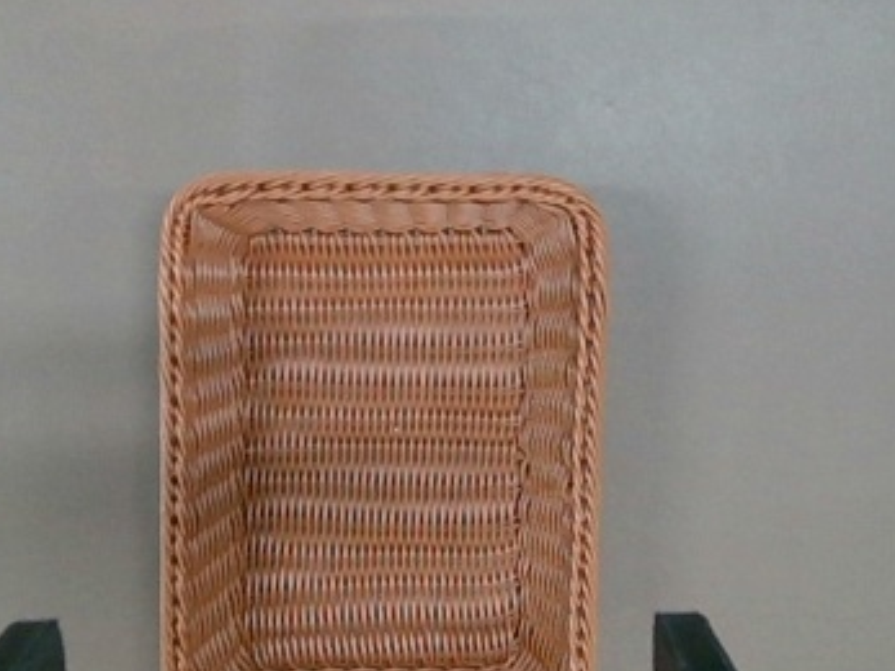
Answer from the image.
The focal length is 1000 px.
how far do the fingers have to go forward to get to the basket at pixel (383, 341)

439 mm.

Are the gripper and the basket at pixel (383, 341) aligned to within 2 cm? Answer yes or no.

No.

